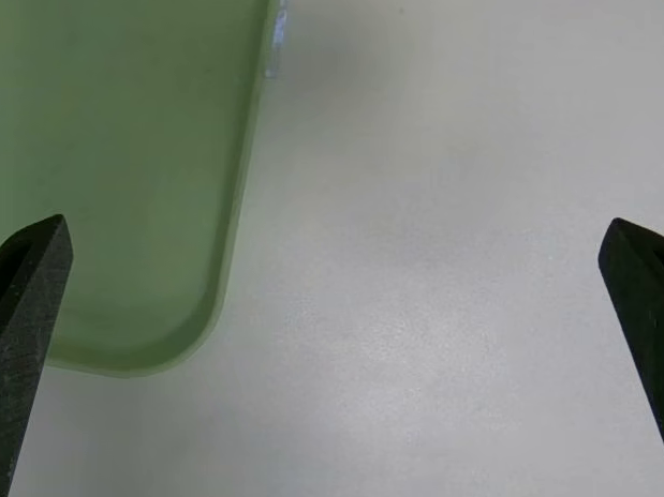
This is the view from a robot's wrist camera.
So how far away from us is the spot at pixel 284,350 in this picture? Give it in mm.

255 mm

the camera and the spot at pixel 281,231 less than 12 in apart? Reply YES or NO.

YES

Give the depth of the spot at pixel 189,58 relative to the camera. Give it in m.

0.233 m

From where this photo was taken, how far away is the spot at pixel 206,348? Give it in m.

0.252 m

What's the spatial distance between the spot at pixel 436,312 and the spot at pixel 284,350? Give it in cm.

5.7 cm

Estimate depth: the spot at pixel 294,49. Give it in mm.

238 mm

